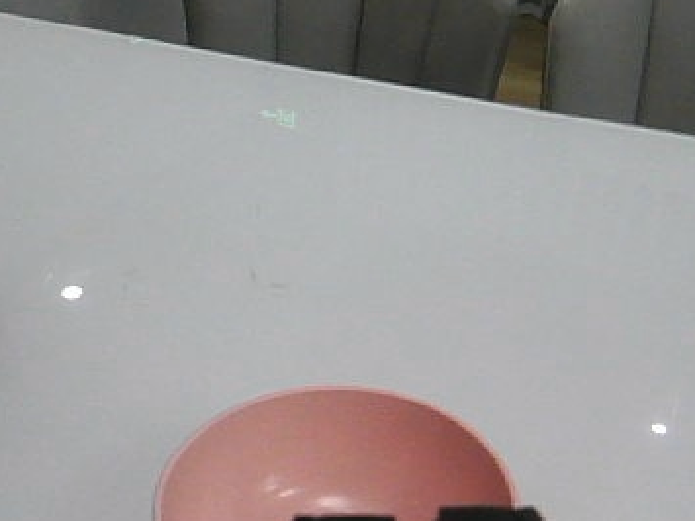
The picture puts point (261, 312) at a depth of 574 mm.
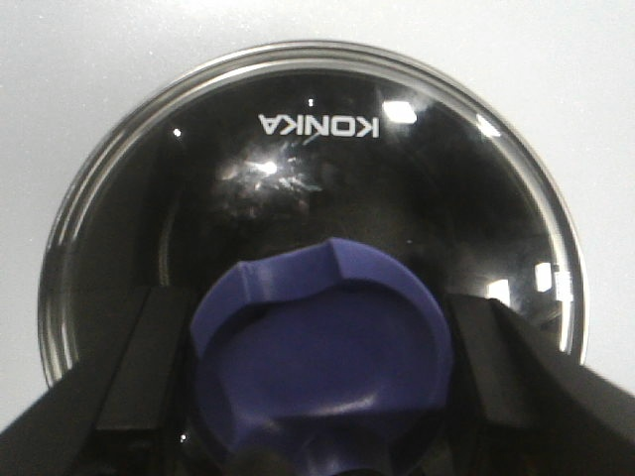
The picture puts the blue-purple knob at (327, 337) at a depth of 112 mm.
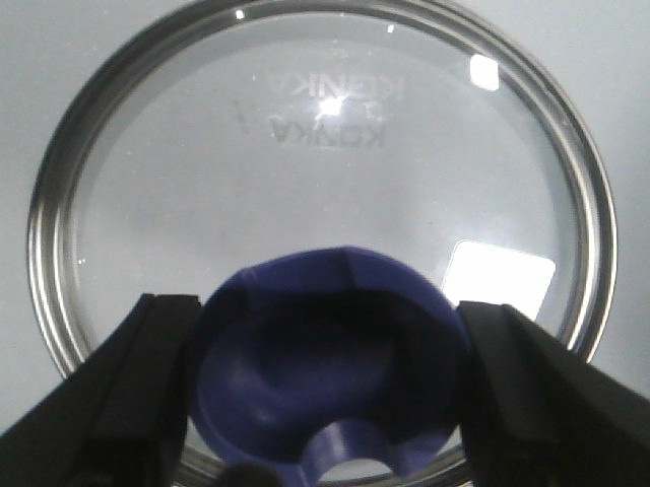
The picture puts point (354, 201) at a depth of 155 mm.
